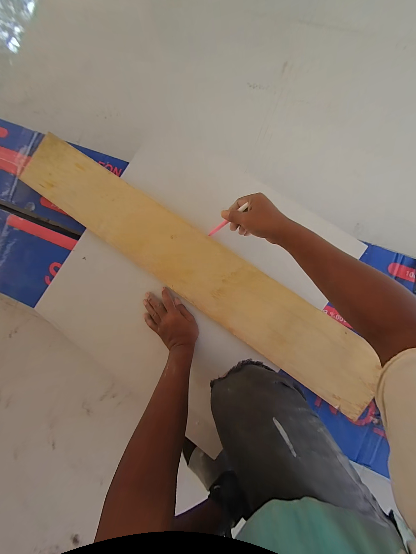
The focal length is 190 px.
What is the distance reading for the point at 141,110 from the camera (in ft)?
2.177

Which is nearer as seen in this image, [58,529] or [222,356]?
[222,356]

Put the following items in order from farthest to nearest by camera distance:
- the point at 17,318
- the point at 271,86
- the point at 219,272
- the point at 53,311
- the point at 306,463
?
the point at 17,318 > the point at 271,86 > the point at 53,311 > the point at 219,272 > the point at 306,463

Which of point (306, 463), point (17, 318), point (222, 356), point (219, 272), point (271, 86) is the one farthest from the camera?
point (17, 318)

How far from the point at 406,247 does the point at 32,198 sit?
1041mm

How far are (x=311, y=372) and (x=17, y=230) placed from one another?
2.862 ft

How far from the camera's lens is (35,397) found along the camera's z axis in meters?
0.695

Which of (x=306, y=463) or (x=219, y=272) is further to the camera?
(x=219, y=272)

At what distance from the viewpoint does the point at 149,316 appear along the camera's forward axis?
453mm

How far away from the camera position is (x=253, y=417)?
0.881 ft

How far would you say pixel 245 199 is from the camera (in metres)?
0.359

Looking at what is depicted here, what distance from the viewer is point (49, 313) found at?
1.754 feet

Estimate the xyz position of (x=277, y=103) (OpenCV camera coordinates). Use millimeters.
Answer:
(221, -550, 595)

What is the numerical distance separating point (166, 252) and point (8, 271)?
481 millimetres

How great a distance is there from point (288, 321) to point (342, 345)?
11.8cm

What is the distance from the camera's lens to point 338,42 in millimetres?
598

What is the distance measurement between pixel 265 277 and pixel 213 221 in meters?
0.197

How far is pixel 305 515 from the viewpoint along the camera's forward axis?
0.185 meters

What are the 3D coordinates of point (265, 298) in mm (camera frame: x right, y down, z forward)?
(129, 48, 418)

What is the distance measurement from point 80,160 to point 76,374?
656 millimetres

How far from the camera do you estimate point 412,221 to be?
531 mm

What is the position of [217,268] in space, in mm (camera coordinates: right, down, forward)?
(23, -20, 438)

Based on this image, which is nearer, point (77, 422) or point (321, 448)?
point (321, 448)
